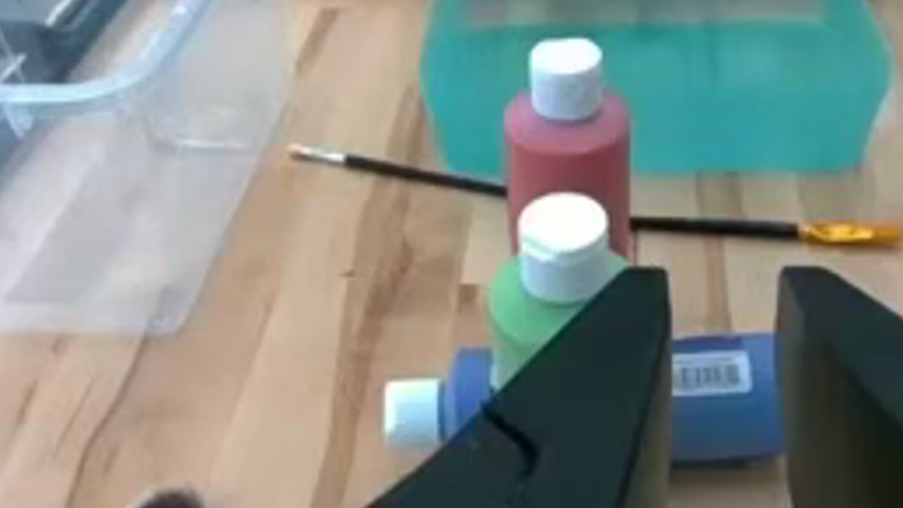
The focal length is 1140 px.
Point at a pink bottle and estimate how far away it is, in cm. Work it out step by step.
Pixel: (565, 113)
Endpoints: (508, 151), (627, 147)
Apparent size = √((627 - 508)² + (151 - 147)²) = 119 px
Real size ≈ 4.5 cm
Depth = focal length · real size / apparent size = 1140 · 4.5 / 119 = 43.1 cm
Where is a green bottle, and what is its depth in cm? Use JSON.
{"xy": [565, 261], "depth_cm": 33.4}
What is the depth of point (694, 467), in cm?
46.8
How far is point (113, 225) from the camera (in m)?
0.48
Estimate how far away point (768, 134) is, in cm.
62.1
